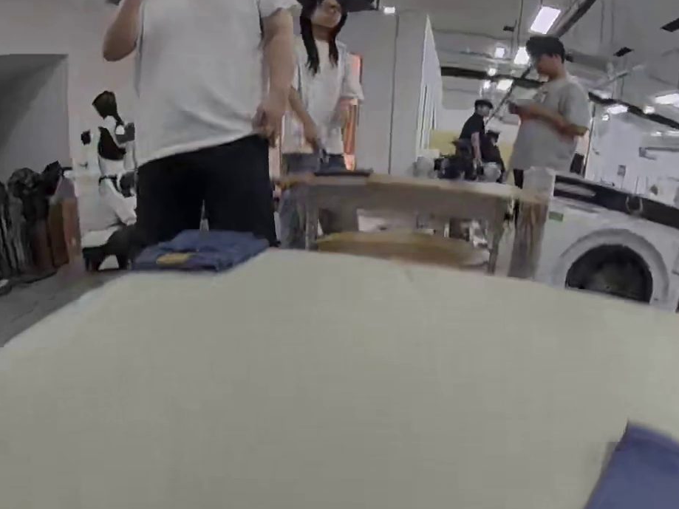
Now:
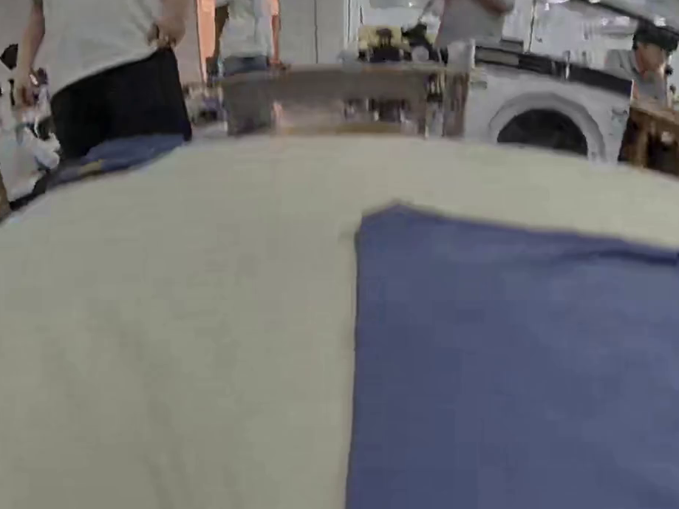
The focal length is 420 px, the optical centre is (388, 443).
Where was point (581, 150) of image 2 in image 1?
[647, 288]
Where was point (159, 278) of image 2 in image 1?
[261, 454]
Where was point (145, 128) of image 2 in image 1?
[232, 222]
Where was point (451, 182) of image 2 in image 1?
[544, 353]
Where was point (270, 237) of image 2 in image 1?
[377, 420]
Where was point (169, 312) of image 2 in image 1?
out of view
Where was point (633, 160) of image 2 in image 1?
out of view
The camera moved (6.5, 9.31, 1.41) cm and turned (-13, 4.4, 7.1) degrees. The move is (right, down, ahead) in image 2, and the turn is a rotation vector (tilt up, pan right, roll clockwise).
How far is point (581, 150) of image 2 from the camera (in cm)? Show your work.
Same point in image 1: (647, 288)
Lens distortion: too large to triangulate
Depth ≈ 117.0 cm
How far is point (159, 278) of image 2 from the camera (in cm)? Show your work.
Same point in image 1: (261, 454)
Lens distortion: too large to triangulate
Depth ≈ 31.8 cm
